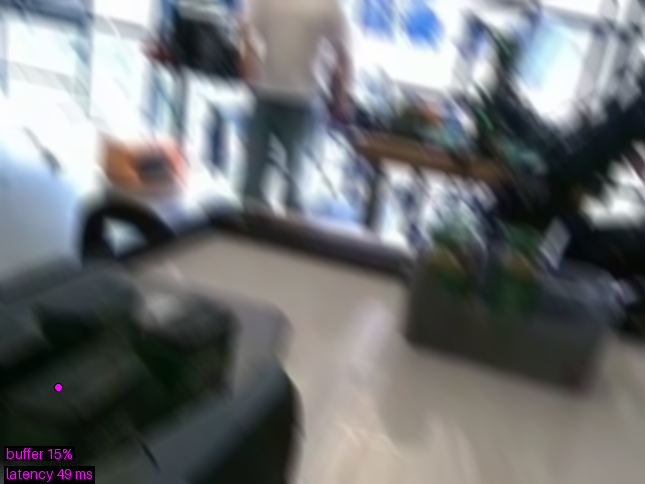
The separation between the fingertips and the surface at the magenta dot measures 8.8 inches.
